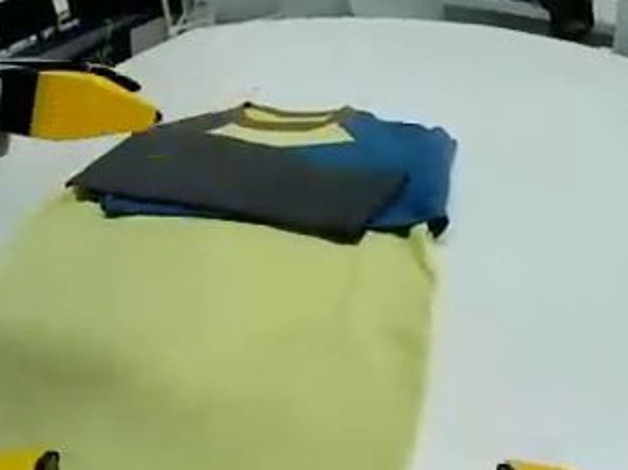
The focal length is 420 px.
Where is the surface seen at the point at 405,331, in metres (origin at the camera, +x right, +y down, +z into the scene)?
(0.049, 0.050, 0.215)

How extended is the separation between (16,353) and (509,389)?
0.29 m

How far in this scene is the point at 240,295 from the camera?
24.4 centimetres

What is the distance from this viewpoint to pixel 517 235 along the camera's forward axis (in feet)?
0.89

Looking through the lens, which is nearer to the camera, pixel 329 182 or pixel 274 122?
pixel 329 182

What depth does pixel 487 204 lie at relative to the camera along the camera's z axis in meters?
0.30

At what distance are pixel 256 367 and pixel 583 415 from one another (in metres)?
0.17

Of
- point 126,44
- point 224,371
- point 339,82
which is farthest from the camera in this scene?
point 126,44

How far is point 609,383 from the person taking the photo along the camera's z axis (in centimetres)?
17.3

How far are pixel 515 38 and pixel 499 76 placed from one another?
1.195 feet

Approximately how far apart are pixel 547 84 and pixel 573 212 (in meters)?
0.36

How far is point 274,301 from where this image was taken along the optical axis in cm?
23.9

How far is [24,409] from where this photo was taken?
18.1 cm

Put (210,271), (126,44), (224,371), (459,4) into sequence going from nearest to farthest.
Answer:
(224,371), (210,271), (459,4), (126,44)

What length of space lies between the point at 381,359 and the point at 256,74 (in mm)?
525

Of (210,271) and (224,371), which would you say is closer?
(224,371)

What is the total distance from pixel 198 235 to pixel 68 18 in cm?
382.9

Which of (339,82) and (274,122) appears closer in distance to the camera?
(274,122)

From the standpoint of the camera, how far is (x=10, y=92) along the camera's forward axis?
12.3 cm

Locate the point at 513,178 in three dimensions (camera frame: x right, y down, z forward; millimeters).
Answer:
(171, -51, 329)

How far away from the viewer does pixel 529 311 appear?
219 mm

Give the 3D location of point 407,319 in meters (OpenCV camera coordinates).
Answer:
(0.051, 0.045, 0.221)

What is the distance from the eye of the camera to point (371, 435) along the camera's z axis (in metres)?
0.17
